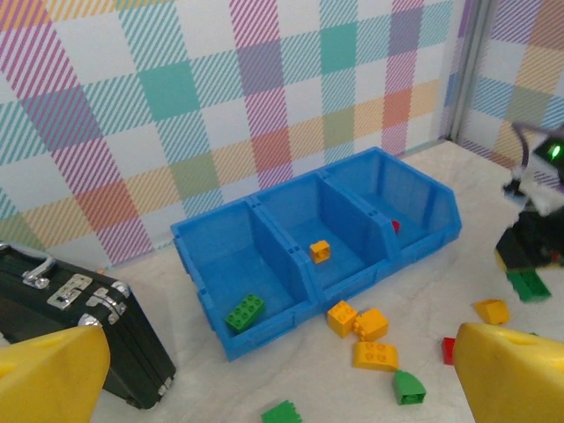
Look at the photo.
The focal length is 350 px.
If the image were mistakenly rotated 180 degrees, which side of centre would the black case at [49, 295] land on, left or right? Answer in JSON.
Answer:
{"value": "right"}
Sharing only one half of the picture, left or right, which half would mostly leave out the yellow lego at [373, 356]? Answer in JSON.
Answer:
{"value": "left"}
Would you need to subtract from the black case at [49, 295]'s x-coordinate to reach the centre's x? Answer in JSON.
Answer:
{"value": "no"}
